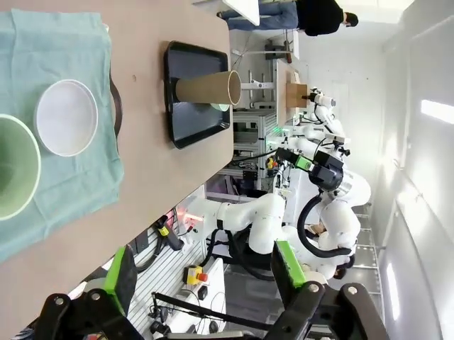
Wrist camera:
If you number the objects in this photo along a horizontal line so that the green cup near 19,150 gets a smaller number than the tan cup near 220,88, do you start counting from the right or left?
left
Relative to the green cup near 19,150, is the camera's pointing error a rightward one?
yes
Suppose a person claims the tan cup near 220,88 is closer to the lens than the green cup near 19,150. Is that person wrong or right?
wrong
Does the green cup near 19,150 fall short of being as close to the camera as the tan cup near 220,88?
no
